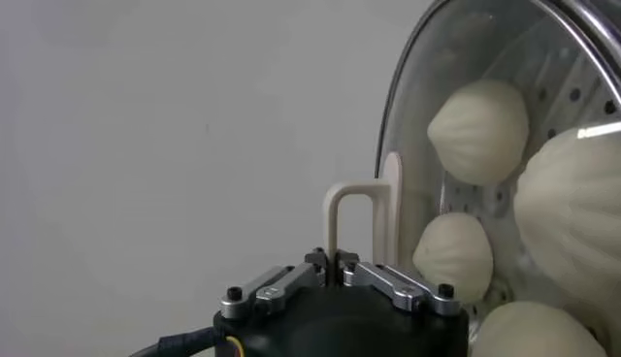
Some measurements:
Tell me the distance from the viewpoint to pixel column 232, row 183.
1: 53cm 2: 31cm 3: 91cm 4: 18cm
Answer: 1: 53cm
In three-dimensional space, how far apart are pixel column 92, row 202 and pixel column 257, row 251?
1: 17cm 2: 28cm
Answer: 2: 28cm
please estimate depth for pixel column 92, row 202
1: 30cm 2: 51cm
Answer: 2: 51cm
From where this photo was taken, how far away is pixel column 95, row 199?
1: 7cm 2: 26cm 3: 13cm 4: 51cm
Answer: 4: 51cm
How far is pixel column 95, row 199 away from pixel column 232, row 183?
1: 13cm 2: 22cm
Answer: 2: 22cm
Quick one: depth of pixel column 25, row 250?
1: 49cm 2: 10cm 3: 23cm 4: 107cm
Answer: 1: 49cm
